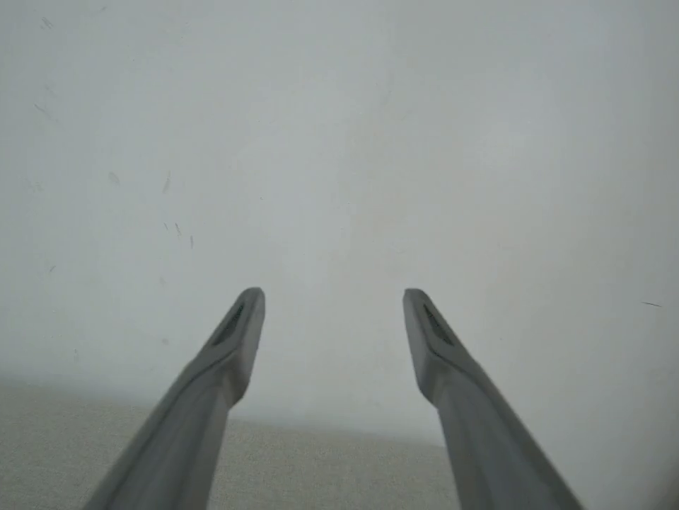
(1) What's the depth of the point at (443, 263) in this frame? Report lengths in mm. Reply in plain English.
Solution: The photo places the point at (443, 263) at a depth of 453 millimeters.
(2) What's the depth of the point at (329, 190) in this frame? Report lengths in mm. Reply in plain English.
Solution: The photo places the point at (329, 190) at a depth of 422 millimeters.
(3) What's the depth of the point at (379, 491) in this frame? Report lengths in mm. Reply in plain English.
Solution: The photo places the point at (379, 491) at a depth of 359 millimeters.
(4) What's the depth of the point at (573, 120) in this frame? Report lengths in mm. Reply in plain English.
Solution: The photo places the point at (573, 120) at a depth of 405 millimeters.
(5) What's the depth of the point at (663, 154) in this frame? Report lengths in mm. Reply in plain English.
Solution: The photo places the point at (663, 154) at a depth of 416 millimeters.
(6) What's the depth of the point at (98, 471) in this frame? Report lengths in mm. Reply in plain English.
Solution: The photo places the point at (98, 471) at a depth of 306 millimeters.
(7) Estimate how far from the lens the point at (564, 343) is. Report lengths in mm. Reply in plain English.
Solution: The depth of the point at (564, 343) is 488 millimeters.
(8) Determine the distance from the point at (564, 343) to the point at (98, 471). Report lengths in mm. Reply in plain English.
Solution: The actual distance between the point at (564, 343) and the point at (98, 471) is close to 571 millimeters.
